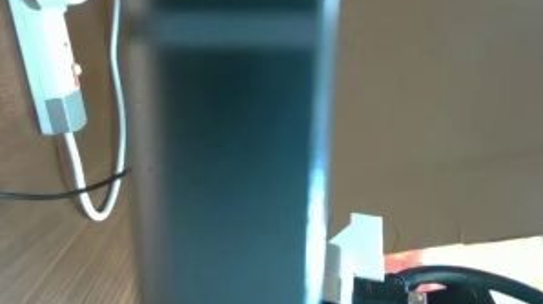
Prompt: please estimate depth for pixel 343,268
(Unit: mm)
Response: roughly 159 mm

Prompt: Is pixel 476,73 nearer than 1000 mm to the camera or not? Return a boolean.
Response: true

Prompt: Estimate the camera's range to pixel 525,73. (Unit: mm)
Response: roughly 870 mm

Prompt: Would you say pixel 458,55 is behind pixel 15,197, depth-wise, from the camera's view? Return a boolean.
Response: true

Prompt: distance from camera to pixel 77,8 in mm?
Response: roughly 595 mm

